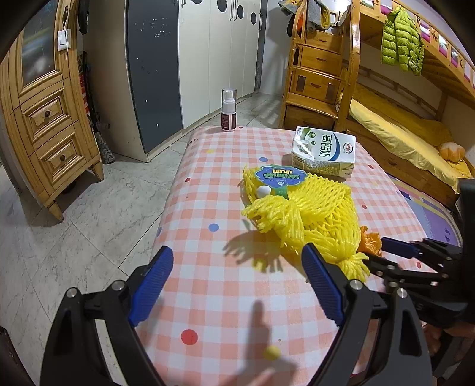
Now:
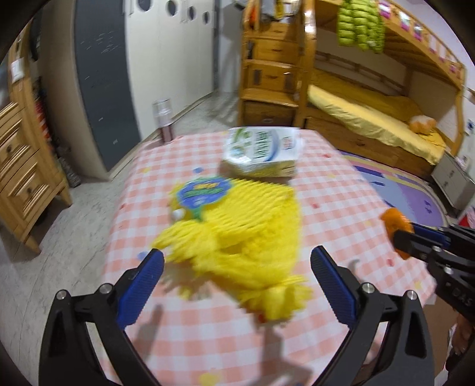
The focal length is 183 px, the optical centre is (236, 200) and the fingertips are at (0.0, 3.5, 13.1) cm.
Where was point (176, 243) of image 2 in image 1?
[270, 212]
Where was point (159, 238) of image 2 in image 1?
[252, 207]
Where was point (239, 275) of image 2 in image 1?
[318, 248]
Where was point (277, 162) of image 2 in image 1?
[339, 162]
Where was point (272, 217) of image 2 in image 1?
[336, 207]
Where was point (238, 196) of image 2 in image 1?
[311, 184]
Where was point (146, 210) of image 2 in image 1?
[215, 186]
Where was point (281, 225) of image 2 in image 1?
[344, 214]
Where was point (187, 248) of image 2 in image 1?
[281, 217]
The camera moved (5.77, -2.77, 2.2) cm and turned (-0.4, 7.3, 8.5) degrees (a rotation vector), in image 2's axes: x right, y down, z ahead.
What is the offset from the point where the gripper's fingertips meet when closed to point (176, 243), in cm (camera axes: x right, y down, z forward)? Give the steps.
In image 1: (270, 212)
Lens distortion: small
Without the rotation = (270, 212) rotated by (0.4, -7.3, -8.5) degrees = (248, 207)
Parallax in x = 248 - 176 = 72 px
Pixels from centre = 248 - 236 = 12 px
Depth = (focal length × move right - pixels from centre × move ahead) / parallax = (183 × 5.77 - 12 × 2.2) / 72 = (1055.91 - 26.4) / 72 = 1029.51 / 72 = 14.3 cm
Right of the camera ≈ -5.0 cm
Down from the camera ≈ 3.5 cm
From the fingertips = (right, down, depth) - fingertips = (-5.0, 3.5, 14.3) - (0.0, 3.5, 13.1) = (-5.0, 0.0, 1.2) cm
Would the fingertips close on that exact spot? maybe
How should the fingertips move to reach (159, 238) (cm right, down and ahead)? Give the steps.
In image 1: (252, 207)
Lens distortion: too large to triangulate
Depth ≈ 13.7 cm
Right of the camera ≈ -6.3 cm
Down from the camera ≈ 3.1 cm
From the fingertips = (right, down, depth) - fingertips = (-6.3, 3.1, 13.7) - (0.0, 3.5, 13.1) = (-6.3, -0.4, 0.6) cm
Would the fingertips close on that exact spot? no
